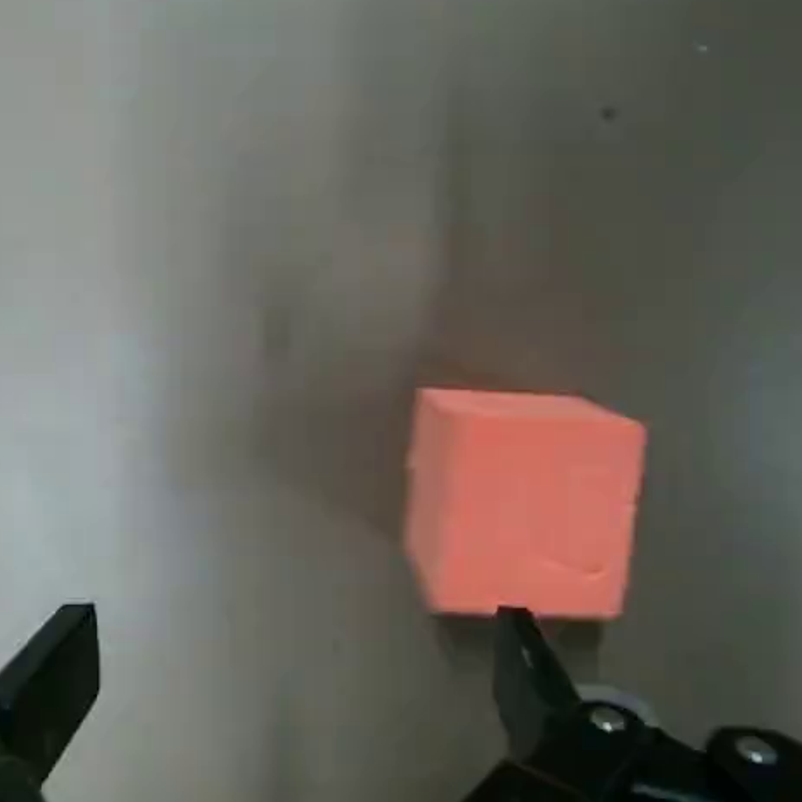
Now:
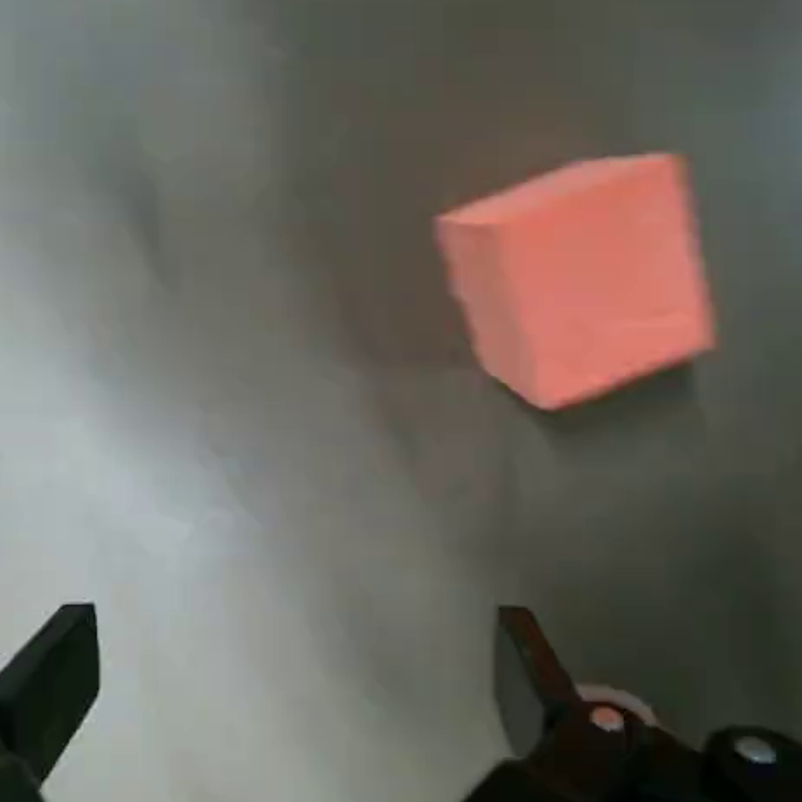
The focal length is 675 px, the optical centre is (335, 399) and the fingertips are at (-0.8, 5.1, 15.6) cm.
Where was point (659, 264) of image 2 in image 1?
[598, 518]
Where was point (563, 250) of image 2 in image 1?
[513, 468]
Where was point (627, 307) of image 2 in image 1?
[553, 546]
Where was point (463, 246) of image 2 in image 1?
[430, 424]
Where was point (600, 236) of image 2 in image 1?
[551, 469]
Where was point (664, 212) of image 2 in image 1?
[619, 471]
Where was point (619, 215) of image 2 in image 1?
[576, 458]
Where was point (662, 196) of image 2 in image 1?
[623, 457]
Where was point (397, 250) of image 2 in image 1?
[371, 400]
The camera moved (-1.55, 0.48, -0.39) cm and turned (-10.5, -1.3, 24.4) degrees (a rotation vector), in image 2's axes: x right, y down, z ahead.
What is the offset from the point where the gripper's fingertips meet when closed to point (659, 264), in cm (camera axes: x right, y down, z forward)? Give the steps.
In image 1: (598, 518)
Lens distortion: small
Without the rotation = (598, 518) rotated by (10.5, 1.3, -24.4) degrees = (615, 274)
Shift in x = 615 − 659 = -44 px
Pixels from centre = 615 − 335 = 280 px
Depth = (focal length × move right − pixels from centre × move ahead) / shift = (675 × (-1.55) − 280 × (-0.39)) / (-44) = (-1046.25 − (-109.2)) / (-44) = -937.05 / (-44) = 21.3 cm
Right of the camera = (x − centre x) × depth / focal length = (659 − 335) × 21.3 / 675 = 10.2 cm
Down from the camera = (y − centre y) × depth / focal length = (264 − 399) × 21.3 / 675 = -4.3 cm
From the fingertips = (right, down, depth) − fingertips = (10.2, -4.3, 21.3) − (-0.8, 5.1, 15.6) = (11.0, -9.4, 5.7) cm
Would closing now pinch that exact spot? no
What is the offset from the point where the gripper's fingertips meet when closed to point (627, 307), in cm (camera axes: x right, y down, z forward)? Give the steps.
In image 1: (553, 546)
Lens distortion: small
Without the rotation = (553, 546) rotated by (10.5, 1.3, -24.4) degrees = (583, 319)
Shift in x = 583 − 627 = -44 px
Pixels from centre = 583 − 335 = 248 px
Depth = (focal length × move right − pixels from centre × move ahead) / shift = (675 × (-1.55) − 248 × (-0.39)) / (-44) = (-1046.25 − (-96.72)) / (-44) = -949.53 / (-44) = 21.6 cm
Right of the camera = (x − centre x) × depth / focal length = (627 − 335) × 21.6 / 675 = 9.3 cm
Down from the camera = (y − centre y) × depth / focal length = (307 − 399) × 21.6 / 675 = -2.9 cm
From the fingertips = (right, down, depth) − fingertips = (9.3, -2.9, 21.6) − (-0.8, 5.1, 15.6) = (10.1, -8.0, 6.0) cm
Would closing now pinch that exact spot? no
